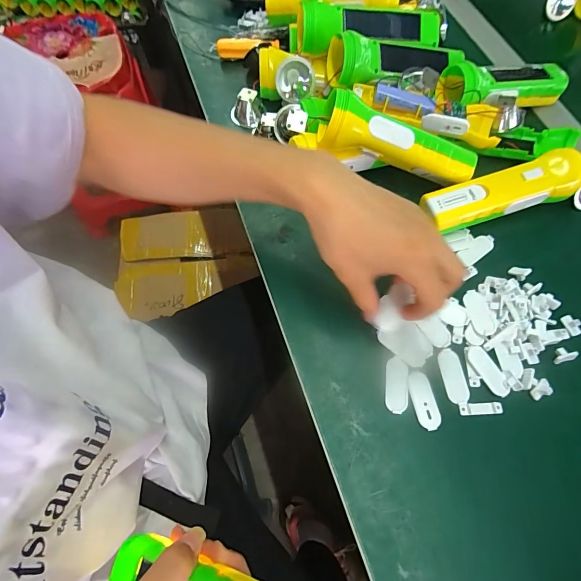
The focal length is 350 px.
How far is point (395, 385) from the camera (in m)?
0.31
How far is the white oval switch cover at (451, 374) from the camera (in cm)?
31.7
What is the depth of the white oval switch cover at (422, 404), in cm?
30.6
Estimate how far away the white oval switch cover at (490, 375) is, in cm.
31.8
